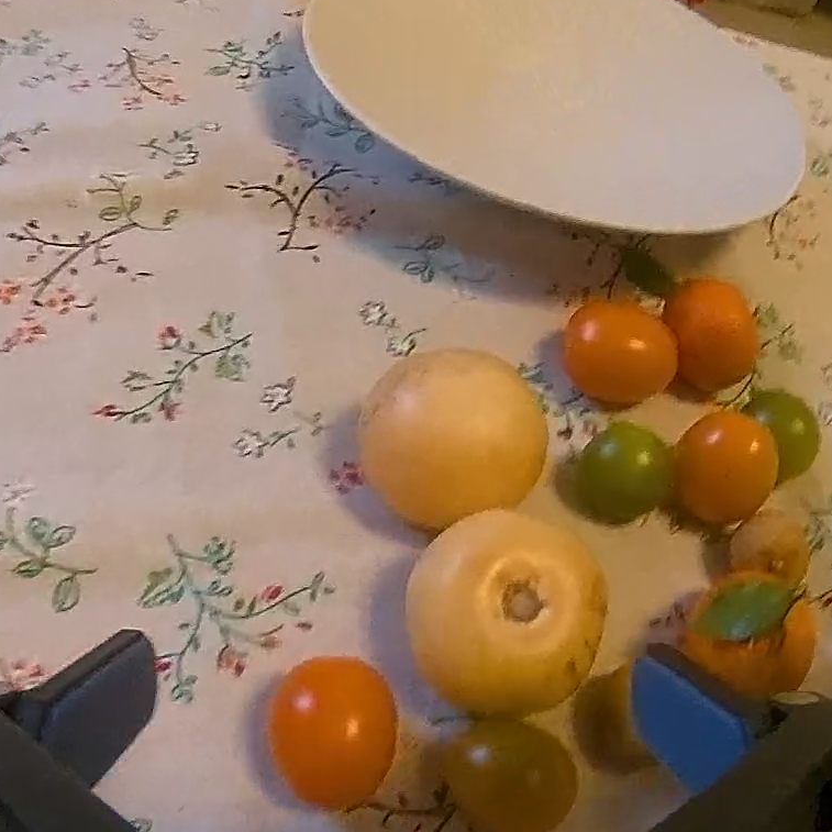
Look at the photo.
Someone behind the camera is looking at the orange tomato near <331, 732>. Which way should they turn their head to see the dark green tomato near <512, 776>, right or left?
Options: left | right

right

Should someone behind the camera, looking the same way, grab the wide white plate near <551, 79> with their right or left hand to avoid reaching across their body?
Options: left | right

right

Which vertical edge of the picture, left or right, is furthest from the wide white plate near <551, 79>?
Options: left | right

left

